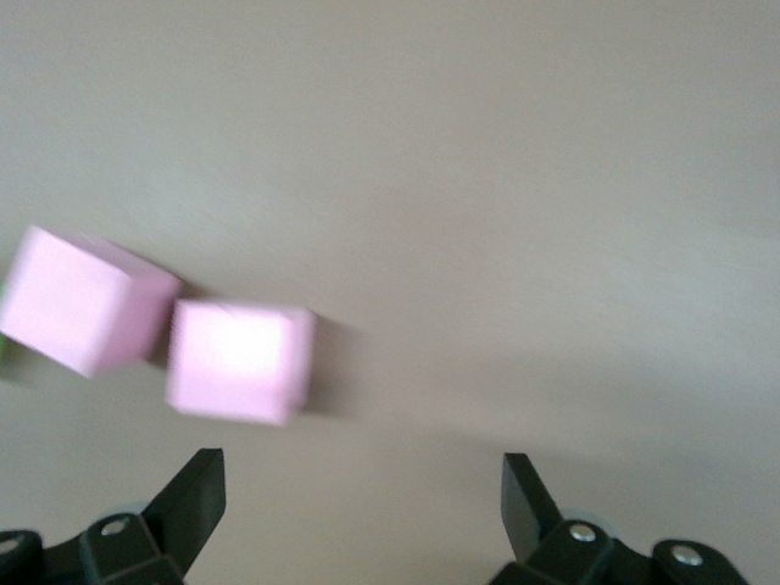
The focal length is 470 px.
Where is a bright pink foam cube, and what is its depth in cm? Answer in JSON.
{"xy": [239, 366], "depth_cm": 26.1}
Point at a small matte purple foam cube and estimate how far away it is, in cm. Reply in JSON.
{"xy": [85, 304], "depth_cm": 26.3}
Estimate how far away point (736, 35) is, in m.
0.309
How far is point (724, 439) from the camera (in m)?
0.314
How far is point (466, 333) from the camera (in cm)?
31.7
